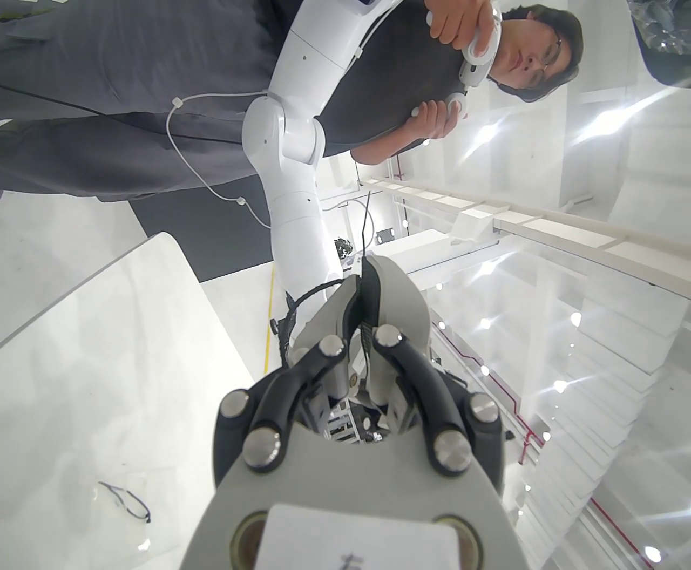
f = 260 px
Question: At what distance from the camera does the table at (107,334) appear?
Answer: Approx. 338 mm.

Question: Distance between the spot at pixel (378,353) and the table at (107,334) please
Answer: Approx. 443 mm.

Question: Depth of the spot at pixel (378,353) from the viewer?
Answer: Approx. 85 mm.

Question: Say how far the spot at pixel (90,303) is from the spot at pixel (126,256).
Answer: Approx. 130 mm.

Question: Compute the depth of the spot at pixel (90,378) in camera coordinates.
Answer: Approx. 290 mm.

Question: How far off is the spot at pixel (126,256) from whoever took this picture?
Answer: Approx. 426 mm.

